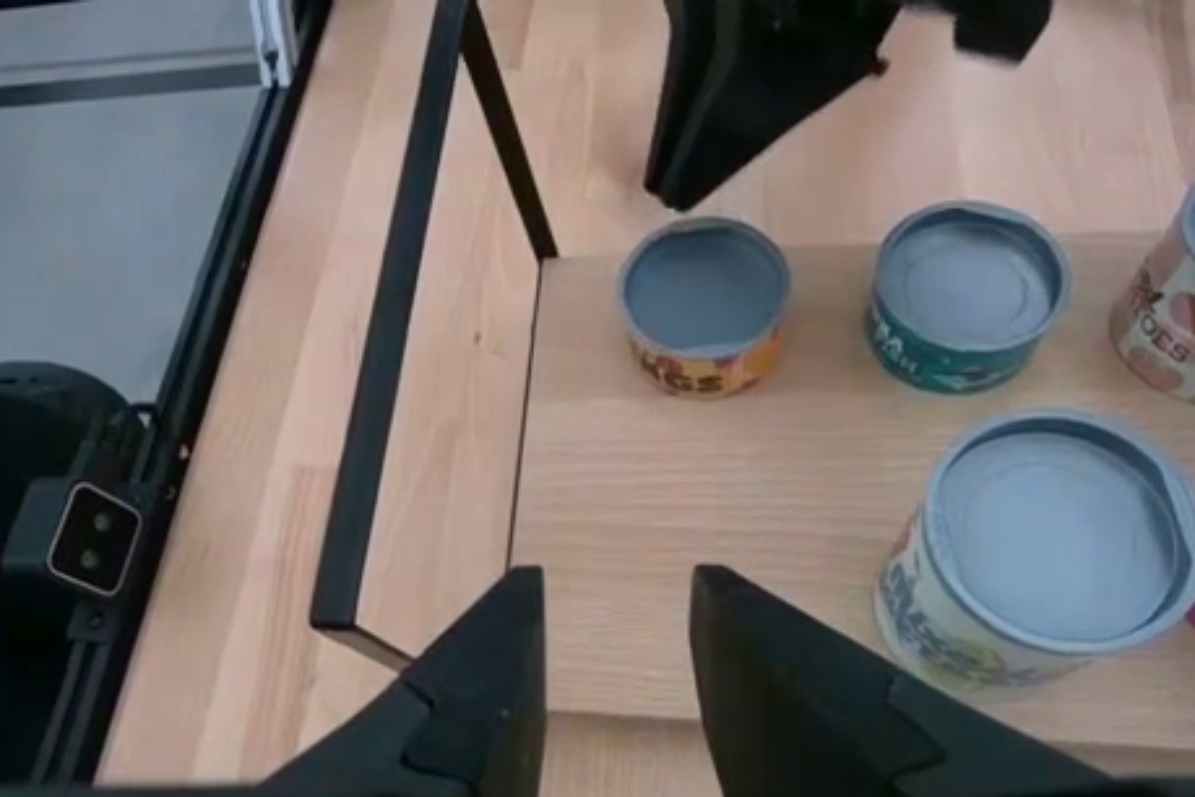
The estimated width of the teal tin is 6 centimeters.
